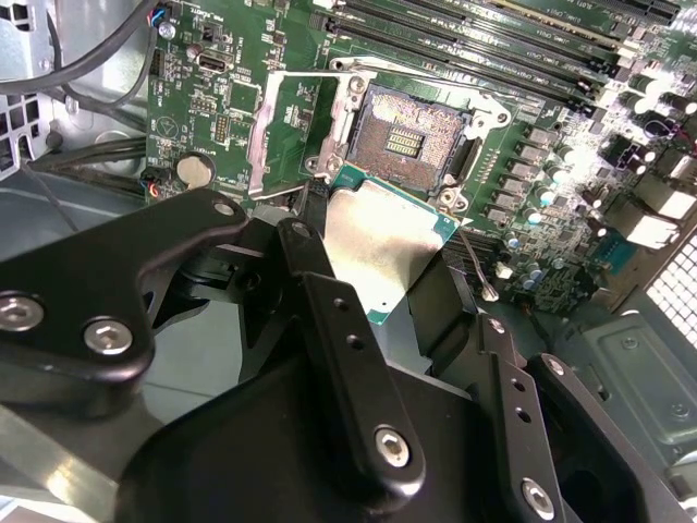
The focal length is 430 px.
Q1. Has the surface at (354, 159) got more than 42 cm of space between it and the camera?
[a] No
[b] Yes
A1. [a] No

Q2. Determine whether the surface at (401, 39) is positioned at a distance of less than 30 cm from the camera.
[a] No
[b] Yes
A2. [b] Yes

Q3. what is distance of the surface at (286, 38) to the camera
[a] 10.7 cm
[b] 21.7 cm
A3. [b] 21.7 cm

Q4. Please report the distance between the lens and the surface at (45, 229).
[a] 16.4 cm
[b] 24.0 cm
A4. [b] 24.0 cm

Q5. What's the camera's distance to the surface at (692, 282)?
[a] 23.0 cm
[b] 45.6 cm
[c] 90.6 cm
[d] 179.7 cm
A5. [a] 23.0 cm

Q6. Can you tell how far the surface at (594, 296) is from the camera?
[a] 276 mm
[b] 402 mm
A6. [a] 276 mm

